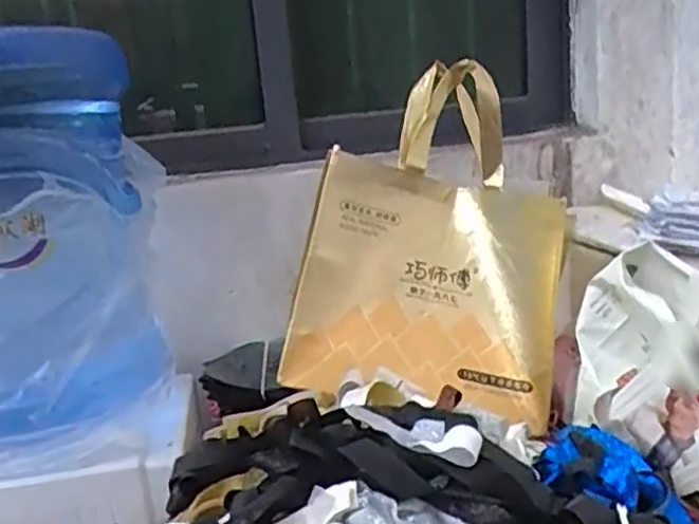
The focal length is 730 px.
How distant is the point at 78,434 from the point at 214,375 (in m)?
0.26

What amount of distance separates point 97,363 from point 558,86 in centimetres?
98.2

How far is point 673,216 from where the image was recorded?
2.871 ft

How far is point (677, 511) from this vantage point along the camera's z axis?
0.62 metres

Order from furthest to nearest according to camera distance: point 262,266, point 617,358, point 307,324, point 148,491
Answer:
point 262,266 > point 307,324 > point 617,358 > point 148,491

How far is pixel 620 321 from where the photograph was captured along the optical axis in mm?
809

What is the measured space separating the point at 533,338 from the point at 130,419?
0.47m

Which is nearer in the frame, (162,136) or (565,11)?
(162,136)

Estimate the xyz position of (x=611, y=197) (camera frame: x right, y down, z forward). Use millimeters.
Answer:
(419, -104, 1166)

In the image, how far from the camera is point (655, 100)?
4.015 ft

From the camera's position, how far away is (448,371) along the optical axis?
2.979 ft

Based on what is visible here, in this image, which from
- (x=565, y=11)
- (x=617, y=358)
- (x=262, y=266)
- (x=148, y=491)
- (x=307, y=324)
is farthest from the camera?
(x=565, y=11)

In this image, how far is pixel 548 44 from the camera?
4.325ft

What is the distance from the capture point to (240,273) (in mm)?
1104

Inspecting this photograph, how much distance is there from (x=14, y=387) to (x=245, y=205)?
0.46 metres

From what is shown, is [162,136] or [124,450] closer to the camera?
[124,450]

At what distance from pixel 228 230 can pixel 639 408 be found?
584 millimetres

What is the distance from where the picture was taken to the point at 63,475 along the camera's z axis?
0.69 m

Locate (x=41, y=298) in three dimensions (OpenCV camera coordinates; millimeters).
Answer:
(-280, 33, 664)

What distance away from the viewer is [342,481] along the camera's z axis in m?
0.52

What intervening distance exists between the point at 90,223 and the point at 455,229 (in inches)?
18.08

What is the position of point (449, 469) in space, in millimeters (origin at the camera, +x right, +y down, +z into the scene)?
(75, 156, 548)

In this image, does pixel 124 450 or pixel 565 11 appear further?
pixel 565 11
